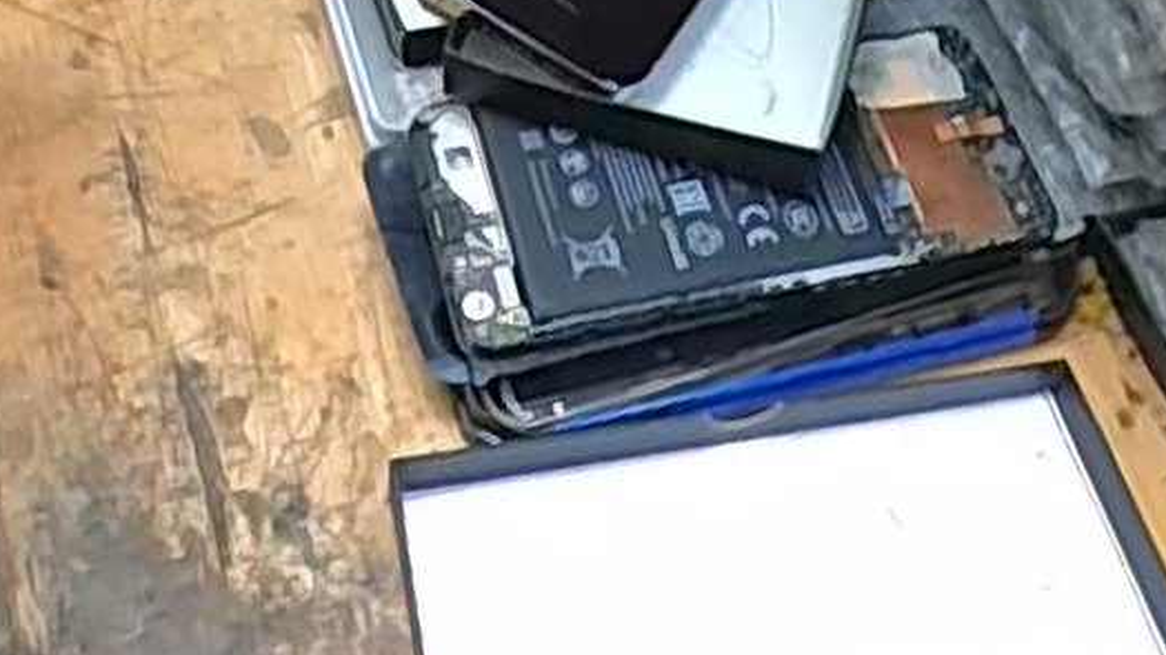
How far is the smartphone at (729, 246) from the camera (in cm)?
41.7
